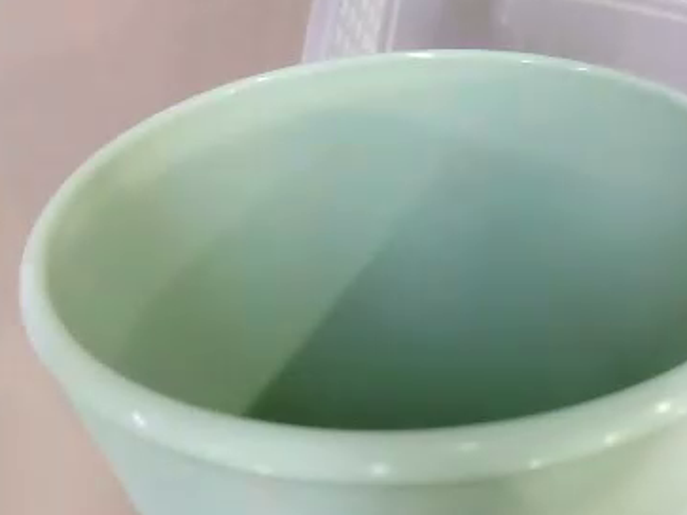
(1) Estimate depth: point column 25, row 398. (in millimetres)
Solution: 317 mm or so.
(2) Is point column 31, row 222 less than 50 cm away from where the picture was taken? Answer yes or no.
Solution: yes
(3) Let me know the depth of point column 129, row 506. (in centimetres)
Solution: Around 30.5 cm.
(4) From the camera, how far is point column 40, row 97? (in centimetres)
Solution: Estimated at 32.5 cm.
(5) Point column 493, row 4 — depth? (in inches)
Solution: Point column 493, row 4 sits about 11.3 in away.
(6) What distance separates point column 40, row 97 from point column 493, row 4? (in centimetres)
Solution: About 22.5 cm apart.
